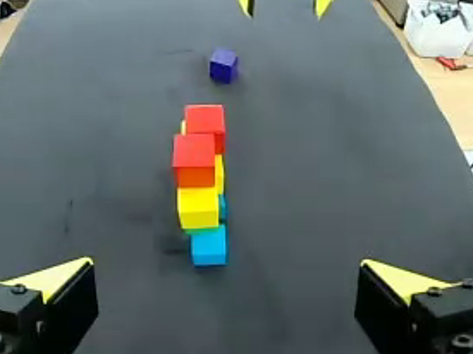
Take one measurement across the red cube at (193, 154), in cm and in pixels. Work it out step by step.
True size: about 3.9 cm
Edges: (193, 134), (193, 186)
Size in the image = 186 - 134 = 52 px
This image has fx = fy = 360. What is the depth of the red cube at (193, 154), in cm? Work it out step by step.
Depth = focal length * true size / size in the image = 360 * 3.9 / 52 = 27.0 cm
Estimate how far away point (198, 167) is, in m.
0.26
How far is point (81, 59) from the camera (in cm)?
51.8
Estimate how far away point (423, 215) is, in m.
0.36
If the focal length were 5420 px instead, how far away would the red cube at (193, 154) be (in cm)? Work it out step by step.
Depth = focal length * true size / size in the image = 5420 * 3.9 / 52 = 406.5 cm
